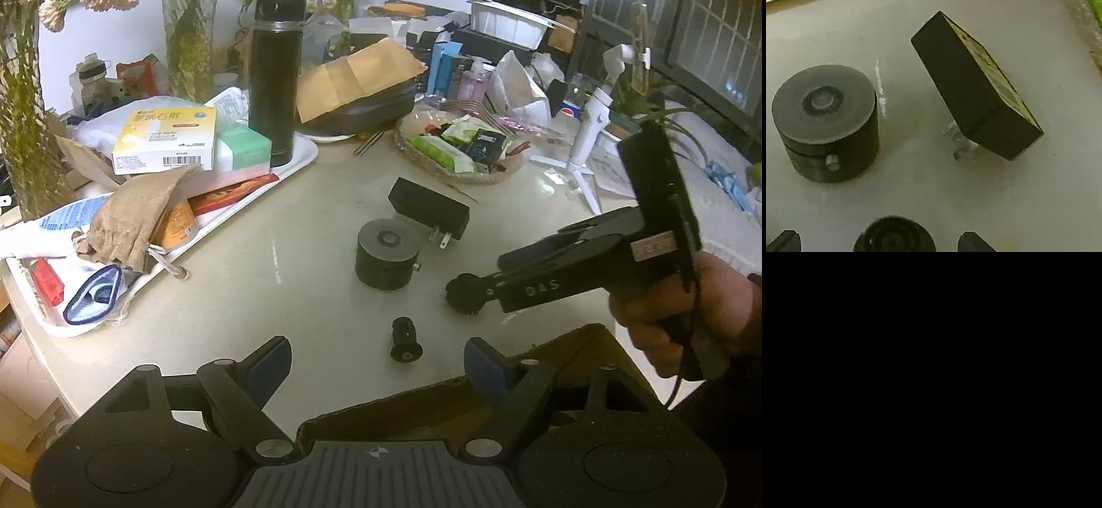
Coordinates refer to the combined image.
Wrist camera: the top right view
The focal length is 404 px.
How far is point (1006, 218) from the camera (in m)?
0.214
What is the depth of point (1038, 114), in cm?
25.7
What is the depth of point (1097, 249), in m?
0.196
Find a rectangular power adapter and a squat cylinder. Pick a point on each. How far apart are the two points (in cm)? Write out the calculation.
Rectangular power adapter: pixel (974, 92), depth ≈ 20.2 cm
Squat cylinder: pixel (826, 125), depth ≈ 21.1 cm
Gap across the image ≈ 7.8 cm
Depth gap = 21.1 - 20.2 = 0.9 cm
Total distance = √(gap across the image² + depth gap²) = √(7.8² + 0.9²) = 7.9 cm
